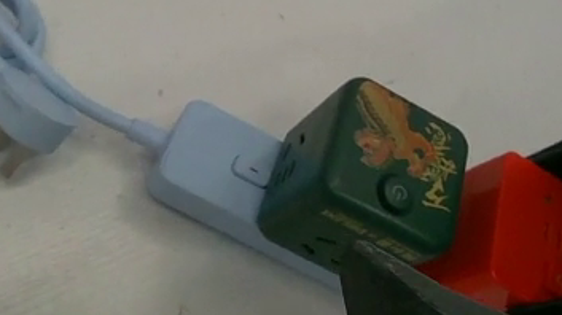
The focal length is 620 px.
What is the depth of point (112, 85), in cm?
29.7
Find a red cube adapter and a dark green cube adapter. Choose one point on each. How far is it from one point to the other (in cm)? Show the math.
Red cube adapter: pixel (532, 242), depth ≈ 22.6 cm
Dark green cube adapter: pixel (370, 169), depth ≈ 21.5 cm
Offset in the image plane ≈ 6.9 cm
Depth offset = 22.6 - 21.5 = 1.1 cm
Straight-line distance = sqrt(offset in the image plane^2 + depth offset^2) = sqrt(6.9^2 + 1.1^2) = 7.0 cm
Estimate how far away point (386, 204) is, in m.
0.210
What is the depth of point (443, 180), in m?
0.222
